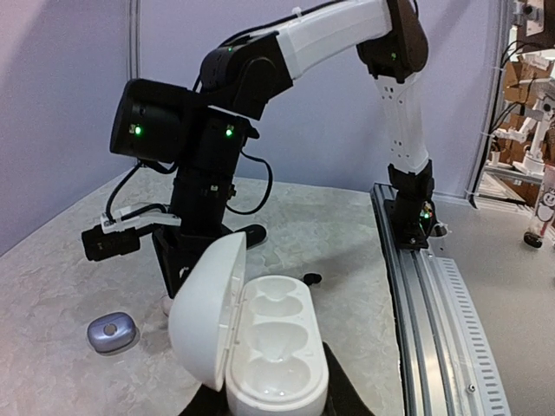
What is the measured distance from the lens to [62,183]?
583 millimetres

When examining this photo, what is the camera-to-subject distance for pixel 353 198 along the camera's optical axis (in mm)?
705

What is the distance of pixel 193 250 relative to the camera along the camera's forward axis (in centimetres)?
25.5

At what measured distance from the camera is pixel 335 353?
0.313m

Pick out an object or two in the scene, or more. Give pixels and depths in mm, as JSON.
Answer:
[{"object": "white case", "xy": [264, 355], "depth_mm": 68}]

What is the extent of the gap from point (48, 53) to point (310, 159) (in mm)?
718

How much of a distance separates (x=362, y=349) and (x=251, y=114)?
11.50 inches

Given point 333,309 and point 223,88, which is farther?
point 333,309

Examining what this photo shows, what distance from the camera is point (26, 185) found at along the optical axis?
0.475 meters

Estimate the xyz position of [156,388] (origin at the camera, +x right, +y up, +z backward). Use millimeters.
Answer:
(-127, -197, -255)

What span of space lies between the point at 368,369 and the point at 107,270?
0.407m

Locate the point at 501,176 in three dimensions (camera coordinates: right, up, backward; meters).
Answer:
(0.935, 0.114, -0.968)

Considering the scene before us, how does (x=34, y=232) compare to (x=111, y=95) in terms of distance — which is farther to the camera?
(x=111, y=95)

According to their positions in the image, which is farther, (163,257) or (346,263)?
(346,263)

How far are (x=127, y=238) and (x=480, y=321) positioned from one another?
47.2 centimetres

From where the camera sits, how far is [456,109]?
64.8cm

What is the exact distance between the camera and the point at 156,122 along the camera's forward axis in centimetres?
21.9

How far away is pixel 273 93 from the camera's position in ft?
0.848
